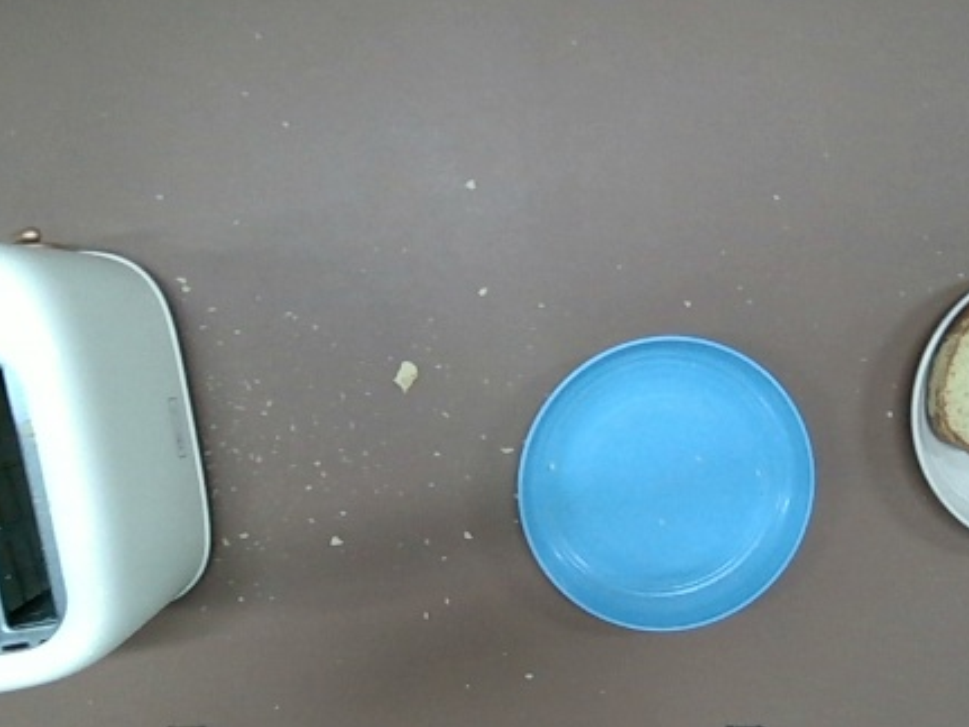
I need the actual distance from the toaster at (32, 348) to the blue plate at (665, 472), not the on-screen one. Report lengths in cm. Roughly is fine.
Just about 39 centimetres.
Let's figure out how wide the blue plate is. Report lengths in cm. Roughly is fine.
20 centimetres wide.
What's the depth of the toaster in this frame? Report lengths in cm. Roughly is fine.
It's about 41 centimetres away.
